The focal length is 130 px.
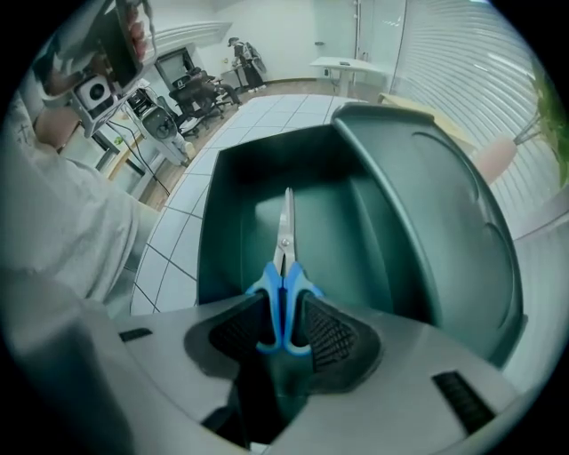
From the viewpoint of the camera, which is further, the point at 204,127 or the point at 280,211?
the point at 204,127

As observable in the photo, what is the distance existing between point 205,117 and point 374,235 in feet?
10.399

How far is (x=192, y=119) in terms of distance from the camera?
71.03 inches

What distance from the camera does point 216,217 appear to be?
0.338ft

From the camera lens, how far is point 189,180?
194 millimetres

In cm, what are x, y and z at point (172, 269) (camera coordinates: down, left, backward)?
(5.5, 14.5, -13.9)

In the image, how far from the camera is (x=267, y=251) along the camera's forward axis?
133 millimetres

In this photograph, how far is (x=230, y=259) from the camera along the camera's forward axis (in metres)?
0.116

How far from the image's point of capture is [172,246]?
15.2cm

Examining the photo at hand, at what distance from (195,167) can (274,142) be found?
0.182 meters

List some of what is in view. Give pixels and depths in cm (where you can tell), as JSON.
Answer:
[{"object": "dark green plastic box", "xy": [428, 205]}, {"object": "blue-handled steel scissors", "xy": [285, 266], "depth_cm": 11.3}]

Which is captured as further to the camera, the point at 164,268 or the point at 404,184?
the point at 164,268

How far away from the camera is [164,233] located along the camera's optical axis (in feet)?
0.533

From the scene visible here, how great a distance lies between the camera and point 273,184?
15.3 centimetres

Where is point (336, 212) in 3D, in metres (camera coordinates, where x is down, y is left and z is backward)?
(-0.015, -0.055, -0.137)

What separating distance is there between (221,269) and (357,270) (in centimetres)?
12.3

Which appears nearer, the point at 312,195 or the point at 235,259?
the point at 235,259

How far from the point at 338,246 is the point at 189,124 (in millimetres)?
3029
